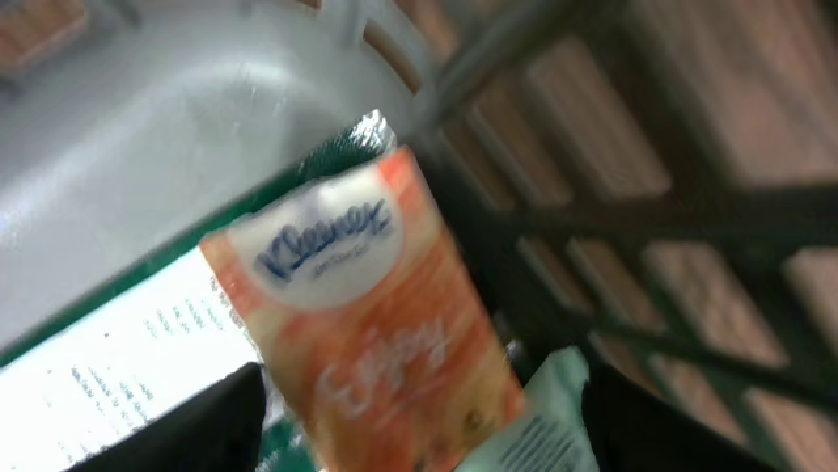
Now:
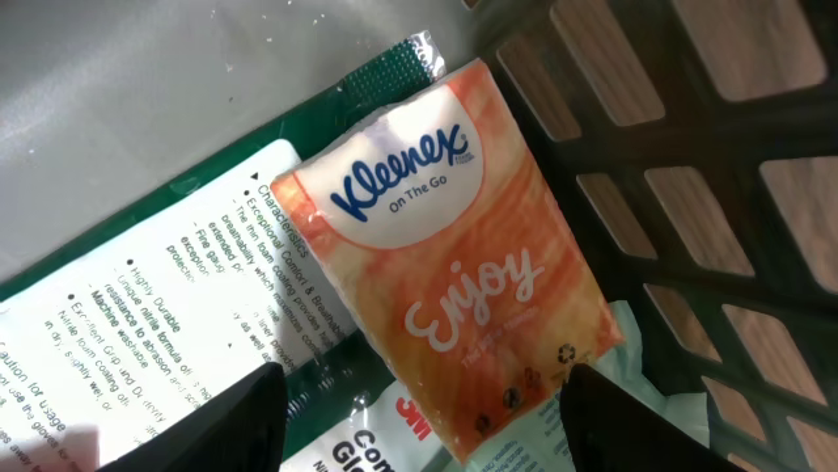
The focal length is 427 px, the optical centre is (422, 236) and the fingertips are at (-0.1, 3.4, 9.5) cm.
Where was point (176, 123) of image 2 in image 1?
[150, 204]
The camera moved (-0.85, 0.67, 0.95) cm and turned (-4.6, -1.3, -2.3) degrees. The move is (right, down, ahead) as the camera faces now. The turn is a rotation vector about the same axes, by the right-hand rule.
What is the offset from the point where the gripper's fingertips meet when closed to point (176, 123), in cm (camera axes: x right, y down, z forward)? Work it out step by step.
In image 1: (150, 204)
Lens distortion: small
Without the rotation = (150, 204) rotated by (4.6, 1.3, 2.3) degrees = (163, 159)
Disparity in y = 159 − 123 = 36 px
Pixels from centre = 159 − 236 = -77 px
Depth = (focal length × move down − pixels from centre × move ahead) ÷ disparity = (427 × 0.67 − (-77) × 0.95) ÷ 36 = (286.09 − (-73.15)) ÷ 36 = 359.24 ÷ 36 = 10.0 cm
Right of the camera = (x − centre x) × depth ÷ focal length = (176 − 422) × 10.0 ÷ 427 = -5.8 cm
Down from the camera = (y − centre y) × depth ÷ focal length = (123 − 236) × 10.0 ÷ 427 = -2.6 cm
From the fingertips = (right, down, depth) − fingertips = (-5.8, -2.6, 10.0) − (-0.1, 3.4, 9.5) = (-5.7, -6.0, 0.5) cm
Between the fingers? no
